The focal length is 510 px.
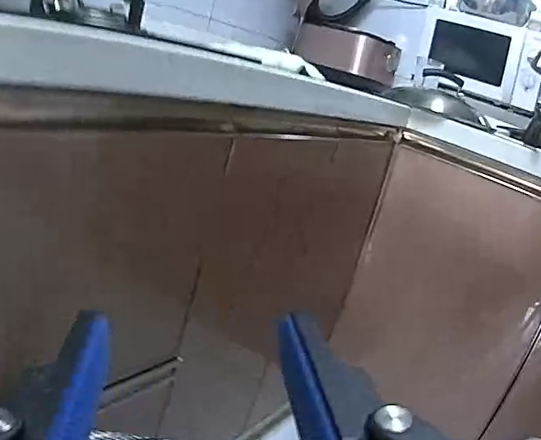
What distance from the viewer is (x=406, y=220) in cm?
108.6

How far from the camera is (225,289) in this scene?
690 mm

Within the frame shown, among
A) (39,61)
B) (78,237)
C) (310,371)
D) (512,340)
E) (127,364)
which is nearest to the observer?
(310,371)

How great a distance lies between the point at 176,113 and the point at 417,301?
0.800 metres

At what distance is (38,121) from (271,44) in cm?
128.0

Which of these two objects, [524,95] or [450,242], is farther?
[524,95]

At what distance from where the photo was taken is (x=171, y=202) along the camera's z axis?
51.7cm

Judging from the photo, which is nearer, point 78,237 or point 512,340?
point 78,237

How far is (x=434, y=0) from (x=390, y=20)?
0.170m

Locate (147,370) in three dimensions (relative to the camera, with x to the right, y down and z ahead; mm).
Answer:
(-151, 193, 608)

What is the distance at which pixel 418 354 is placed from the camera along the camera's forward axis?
1.099m

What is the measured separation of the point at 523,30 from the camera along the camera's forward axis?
1.323 m

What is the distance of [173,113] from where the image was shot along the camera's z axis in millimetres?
465

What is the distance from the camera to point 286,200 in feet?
2.401

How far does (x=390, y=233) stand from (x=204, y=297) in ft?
1.912

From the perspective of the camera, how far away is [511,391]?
985 millimetres

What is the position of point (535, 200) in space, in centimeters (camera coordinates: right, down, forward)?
(54.3, -3.3, 92.9)

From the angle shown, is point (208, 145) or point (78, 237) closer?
point (78, 237)

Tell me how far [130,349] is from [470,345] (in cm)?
77.7

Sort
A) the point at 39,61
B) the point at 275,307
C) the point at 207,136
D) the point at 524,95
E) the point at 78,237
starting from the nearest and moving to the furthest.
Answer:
the point at 39,61
the point at 78,237
the point at 207,136
the point at 275,307
the point at 524,95

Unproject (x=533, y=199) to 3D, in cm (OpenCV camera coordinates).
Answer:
(53.9, -3.4, 93.2)

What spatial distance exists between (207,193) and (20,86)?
276mm

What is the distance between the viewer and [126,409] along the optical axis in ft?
1.961
